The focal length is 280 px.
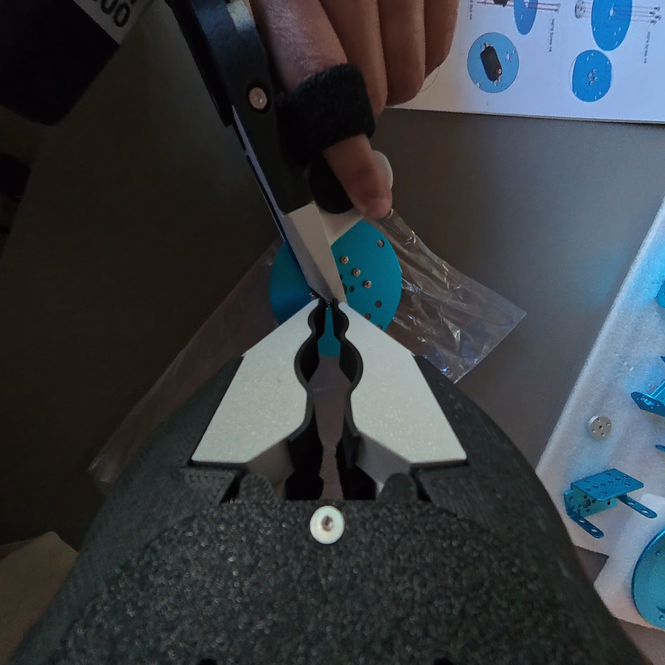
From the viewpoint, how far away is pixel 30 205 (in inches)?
7.20

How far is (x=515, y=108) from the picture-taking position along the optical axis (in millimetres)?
210

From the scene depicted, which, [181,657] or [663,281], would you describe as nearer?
[181,657]

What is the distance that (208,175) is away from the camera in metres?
0.193

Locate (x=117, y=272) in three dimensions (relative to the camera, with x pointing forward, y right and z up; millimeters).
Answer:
(193, -149, 41)

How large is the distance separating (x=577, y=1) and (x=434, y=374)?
319mm

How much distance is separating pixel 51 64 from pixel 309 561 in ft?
0.616

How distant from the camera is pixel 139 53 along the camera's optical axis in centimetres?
18.1

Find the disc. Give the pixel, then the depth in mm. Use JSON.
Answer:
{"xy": [374, 277], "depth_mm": 164}

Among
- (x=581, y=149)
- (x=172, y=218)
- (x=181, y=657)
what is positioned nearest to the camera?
(x=181, y=657)

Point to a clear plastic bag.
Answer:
(450, 306)

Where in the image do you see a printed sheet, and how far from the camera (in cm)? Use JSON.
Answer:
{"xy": [539, 89], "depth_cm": 21.0}

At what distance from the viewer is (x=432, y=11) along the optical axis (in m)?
0.115

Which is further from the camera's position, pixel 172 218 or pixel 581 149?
pixel 581 149

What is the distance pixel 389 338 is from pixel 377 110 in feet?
0.335

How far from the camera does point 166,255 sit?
0.642 ft

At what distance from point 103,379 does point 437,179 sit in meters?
0.285

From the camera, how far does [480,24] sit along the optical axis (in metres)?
0.201

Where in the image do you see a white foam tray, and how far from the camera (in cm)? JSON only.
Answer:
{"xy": [593, 377], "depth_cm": 23.9}

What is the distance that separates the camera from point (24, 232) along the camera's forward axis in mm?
184

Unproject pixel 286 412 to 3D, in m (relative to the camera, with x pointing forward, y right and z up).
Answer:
(0.075, -0.012, -0.022)
